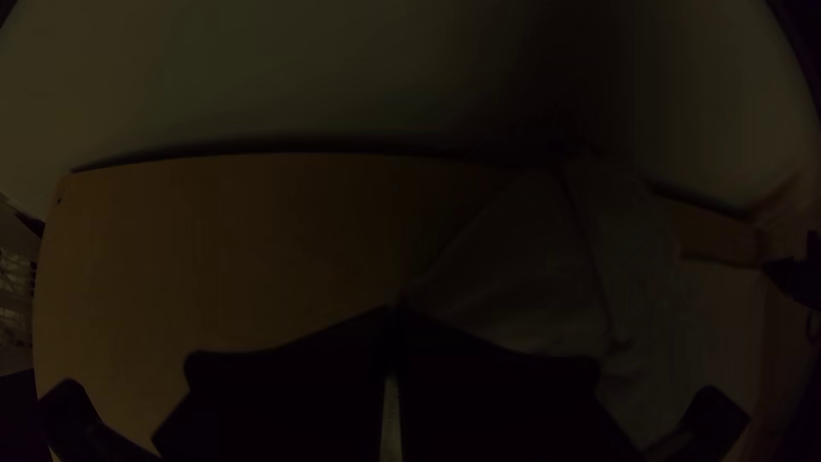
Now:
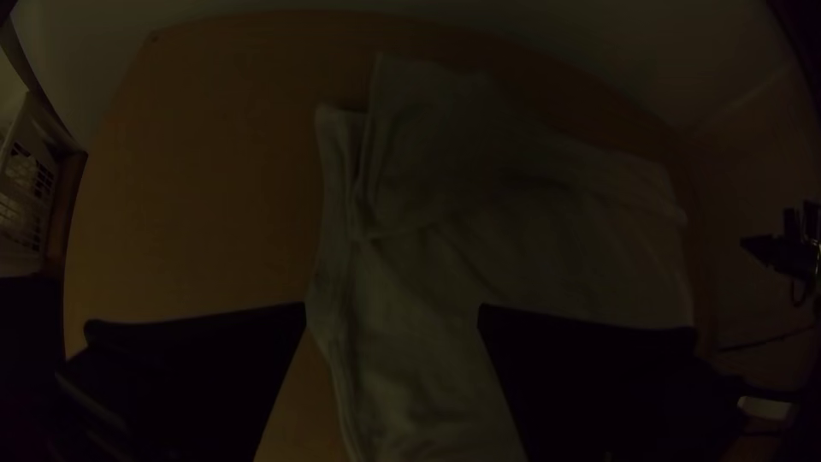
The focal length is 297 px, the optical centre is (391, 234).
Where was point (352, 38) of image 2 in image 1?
[356, 227]
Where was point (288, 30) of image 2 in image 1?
[222, 196]
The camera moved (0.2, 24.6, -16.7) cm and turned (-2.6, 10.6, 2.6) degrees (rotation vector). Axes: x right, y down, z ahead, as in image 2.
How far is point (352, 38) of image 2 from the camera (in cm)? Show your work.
In image 1: (356, 227)
Lens distortion: too large to triangulate
Depth ≈ 32.1 cm
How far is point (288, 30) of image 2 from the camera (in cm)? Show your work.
In image 1: (222, 196)
Lens distortion: too large to triangulate
Depth ≈ 30.6 cm
